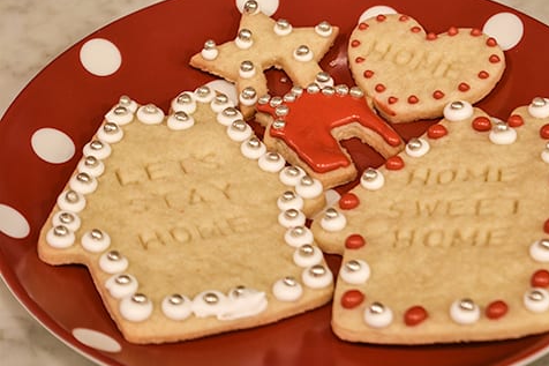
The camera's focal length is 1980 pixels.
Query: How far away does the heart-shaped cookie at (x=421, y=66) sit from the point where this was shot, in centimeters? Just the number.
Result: 64.8
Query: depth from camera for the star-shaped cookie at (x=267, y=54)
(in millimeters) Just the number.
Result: 654
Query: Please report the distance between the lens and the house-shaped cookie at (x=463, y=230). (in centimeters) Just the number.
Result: 57.5
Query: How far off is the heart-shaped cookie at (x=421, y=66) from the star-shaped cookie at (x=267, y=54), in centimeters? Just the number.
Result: 5.1
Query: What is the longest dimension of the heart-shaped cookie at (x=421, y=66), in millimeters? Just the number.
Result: 51
